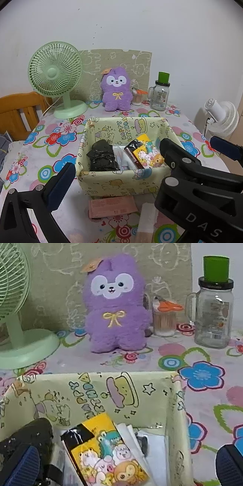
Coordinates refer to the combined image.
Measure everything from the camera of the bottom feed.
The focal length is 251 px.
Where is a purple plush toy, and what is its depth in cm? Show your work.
Position in the image: (114, 306)
Endpoints: (85, 304), (143, 301)
Size in pixels = sqrt((143 - 85)^2 + (304 - 301)^2) = 58 px
Physical size: about 12.3 cm
Distance from the camera = focal length * physical size / size in pixels = 251 * 12.3 / 58 = 53.2 cm
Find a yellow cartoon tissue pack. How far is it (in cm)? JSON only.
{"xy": [109, 454], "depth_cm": 20.5}
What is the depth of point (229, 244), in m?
0.498
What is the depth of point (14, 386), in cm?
27.6
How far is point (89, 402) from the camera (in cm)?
29.4
